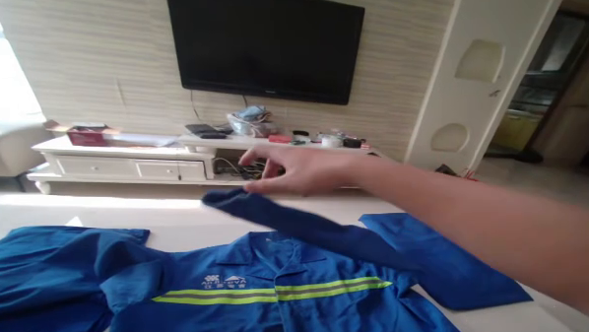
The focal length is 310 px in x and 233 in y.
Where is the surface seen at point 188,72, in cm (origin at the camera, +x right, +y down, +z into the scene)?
(-59.5, -66.9, 220.9)

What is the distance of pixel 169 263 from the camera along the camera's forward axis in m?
0.678

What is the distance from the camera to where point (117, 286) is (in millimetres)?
555

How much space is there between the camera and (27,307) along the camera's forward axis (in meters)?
0.515

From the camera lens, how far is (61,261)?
26.61 inches

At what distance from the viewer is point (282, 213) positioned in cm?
41.3

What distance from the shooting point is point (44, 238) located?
793mm

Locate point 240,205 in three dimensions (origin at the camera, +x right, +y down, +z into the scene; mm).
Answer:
(-71, 69, 418)

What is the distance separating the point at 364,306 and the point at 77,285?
1.833 feet

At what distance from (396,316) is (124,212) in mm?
2050

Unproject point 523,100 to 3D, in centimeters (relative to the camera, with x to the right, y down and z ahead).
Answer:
(346.2, -128.5, 482.4)

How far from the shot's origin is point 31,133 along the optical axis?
1.983 metres

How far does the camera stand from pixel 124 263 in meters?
0.611

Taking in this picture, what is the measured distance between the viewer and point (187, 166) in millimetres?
2002
